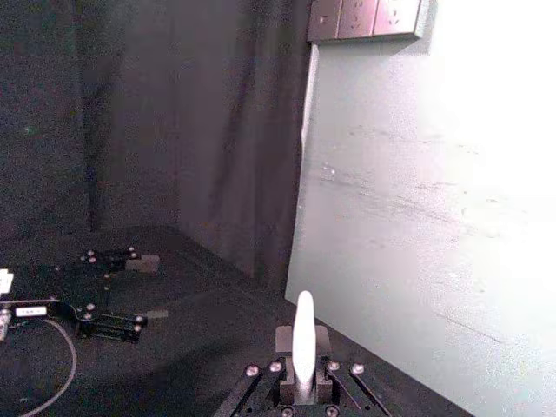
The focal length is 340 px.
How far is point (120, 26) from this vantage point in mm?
650

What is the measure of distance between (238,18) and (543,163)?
64.5cm

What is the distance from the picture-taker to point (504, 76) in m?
0.569

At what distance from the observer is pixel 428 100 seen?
0.658 metres

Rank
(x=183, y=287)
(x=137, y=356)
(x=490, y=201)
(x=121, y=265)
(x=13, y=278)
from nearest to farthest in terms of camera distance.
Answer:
1. (x=13, y=278)
2. (x=121, y=265)
3. (x=137, y=356)
4. (x=183, y=287)
5. (x=490, y=201)

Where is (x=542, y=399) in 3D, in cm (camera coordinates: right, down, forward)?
(45.0, 32.3, 57.8)

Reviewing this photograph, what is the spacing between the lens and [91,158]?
69.4cm

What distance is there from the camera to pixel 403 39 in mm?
672

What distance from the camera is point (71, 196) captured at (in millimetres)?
689

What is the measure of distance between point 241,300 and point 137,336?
255 millimetres

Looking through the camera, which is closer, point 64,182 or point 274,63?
point 64,182

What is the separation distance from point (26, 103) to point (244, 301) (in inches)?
20.47

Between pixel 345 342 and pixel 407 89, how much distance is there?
505 millimetres

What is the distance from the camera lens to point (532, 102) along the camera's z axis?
54.6cm

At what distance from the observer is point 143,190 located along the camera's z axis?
2.554 feet

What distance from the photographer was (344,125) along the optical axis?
0.795m

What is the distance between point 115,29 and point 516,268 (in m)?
0.852

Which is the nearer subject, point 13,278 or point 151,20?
point 13,278

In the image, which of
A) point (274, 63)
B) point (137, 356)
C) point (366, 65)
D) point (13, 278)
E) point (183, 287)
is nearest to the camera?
point (13, 278)

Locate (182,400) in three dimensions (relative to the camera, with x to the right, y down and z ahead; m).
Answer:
(-0.097, 0.197, 0.350)

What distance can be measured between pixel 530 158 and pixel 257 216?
58.9 centimetres

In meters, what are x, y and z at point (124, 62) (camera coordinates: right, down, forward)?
(-0.303, -0.292, 0.674)
